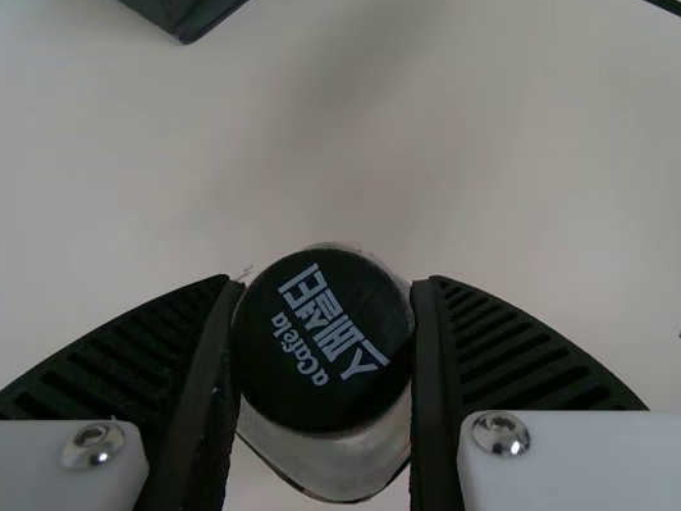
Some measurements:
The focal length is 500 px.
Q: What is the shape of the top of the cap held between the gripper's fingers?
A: Round.
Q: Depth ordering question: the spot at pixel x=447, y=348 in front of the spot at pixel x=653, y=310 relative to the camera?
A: yes
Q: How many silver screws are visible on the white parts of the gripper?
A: There are two silver screws visible.
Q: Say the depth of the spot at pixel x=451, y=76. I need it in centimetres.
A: 38.8 centimeters
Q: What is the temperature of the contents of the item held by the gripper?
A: Cannot be determined from the photo.
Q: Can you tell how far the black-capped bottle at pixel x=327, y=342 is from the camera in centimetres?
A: 10.4 centimeters
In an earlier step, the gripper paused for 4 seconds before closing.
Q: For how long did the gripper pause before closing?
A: 4 seconds.
